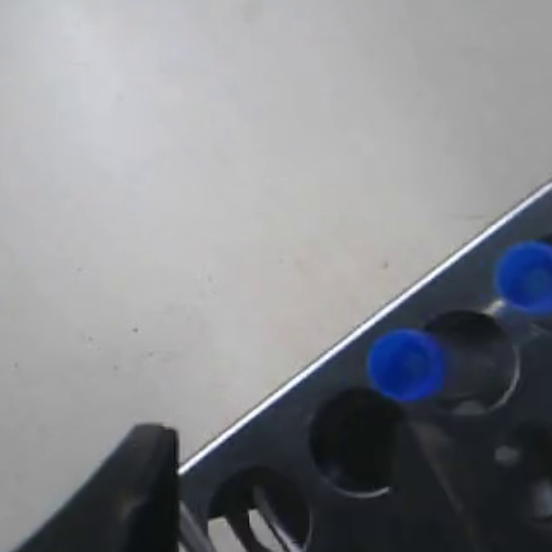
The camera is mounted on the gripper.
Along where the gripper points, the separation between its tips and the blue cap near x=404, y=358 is 0.02 metres.
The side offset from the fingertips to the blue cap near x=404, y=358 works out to 0.02 metres right.
